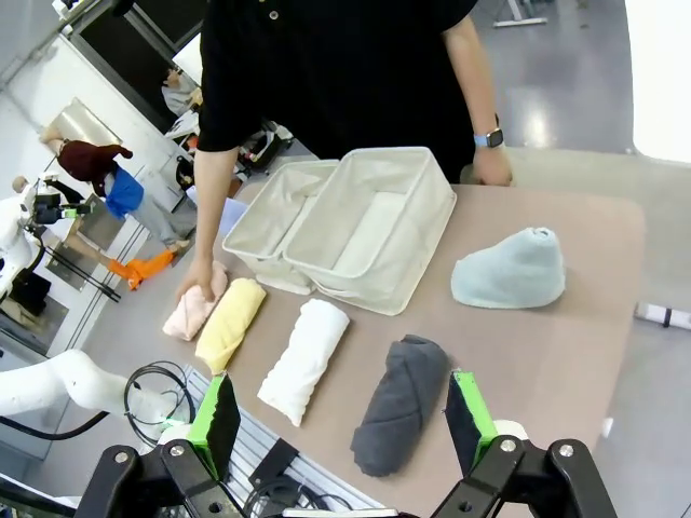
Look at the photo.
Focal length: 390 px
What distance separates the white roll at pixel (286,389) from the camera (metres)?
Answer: Roughly 0.636 metres.
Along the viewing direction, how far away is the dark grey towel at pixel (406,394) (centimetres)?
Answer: Estimated at 52.2 centimetres.
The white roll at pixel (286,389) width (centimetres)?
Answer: Just about 7.6 centimetres.
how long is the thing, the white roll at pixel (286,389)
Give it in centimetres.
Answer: Approximately 20.6 centimetres.
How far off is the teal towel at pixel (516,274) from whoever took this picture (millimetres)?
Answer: Somewhere near 467 millimetres.
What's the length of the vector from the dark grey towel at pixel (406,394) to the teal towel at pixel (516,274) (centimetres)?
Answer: Looks like 22.0 centimetres.
